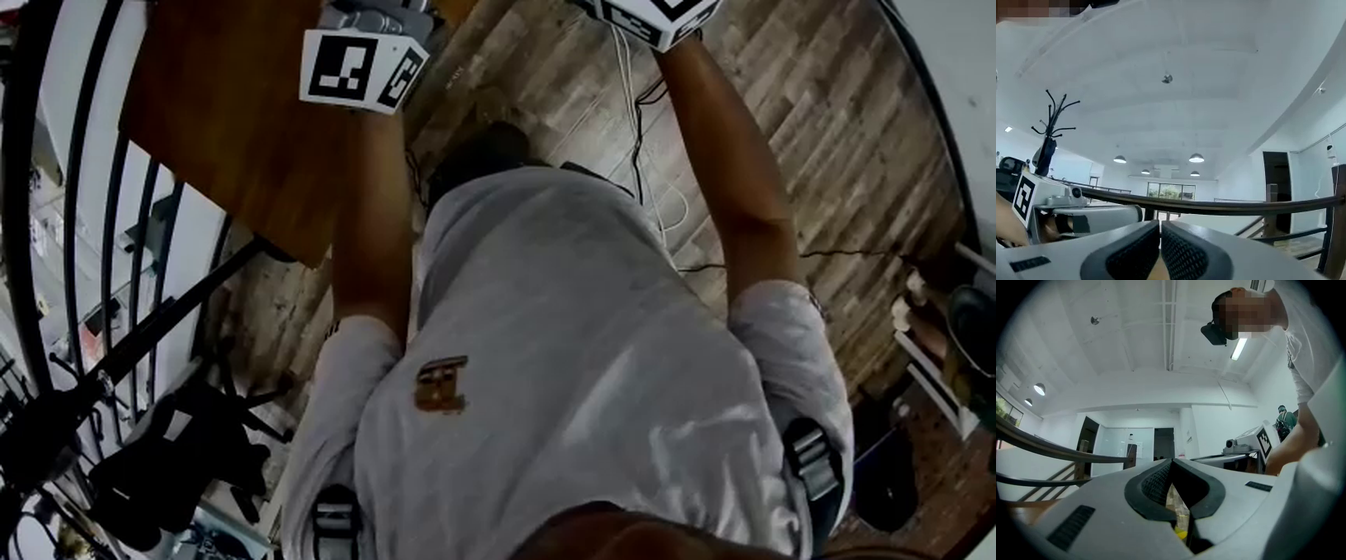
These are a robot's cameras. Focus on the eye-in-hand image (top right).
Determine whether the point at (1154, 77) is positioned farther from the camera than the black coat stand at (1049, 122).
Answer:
Yes
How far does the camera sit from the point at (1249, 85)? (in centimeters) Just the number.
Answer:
279.1
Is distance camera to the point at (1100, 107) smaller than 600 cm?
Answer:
Yes
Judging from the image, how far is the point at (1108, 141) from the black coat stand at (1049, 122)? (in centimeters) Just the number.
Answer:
582.3
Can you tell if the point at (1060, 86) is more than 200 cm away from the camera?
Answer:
Yes
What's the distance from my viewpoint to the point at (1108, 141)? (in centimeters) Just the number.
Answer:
617.0
